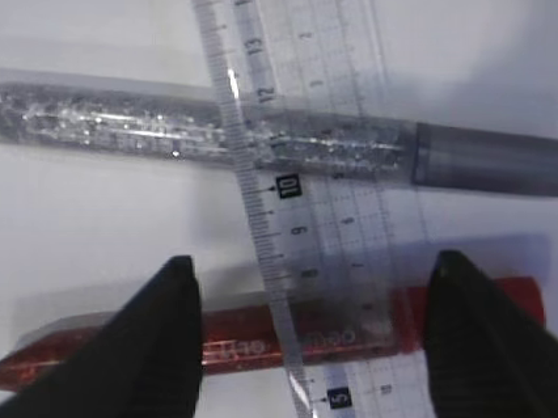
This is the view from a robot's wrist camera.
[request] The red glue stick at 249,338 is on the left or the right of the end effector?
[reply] left
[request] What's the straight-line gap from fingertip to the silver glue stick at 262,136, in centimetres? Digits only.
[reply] 3.1
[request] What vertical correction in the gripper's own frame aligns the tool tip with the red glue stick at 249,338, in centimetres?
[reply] 2.8 down
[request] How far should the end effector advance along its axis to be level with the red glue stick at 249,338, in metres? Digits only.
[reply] 0.014
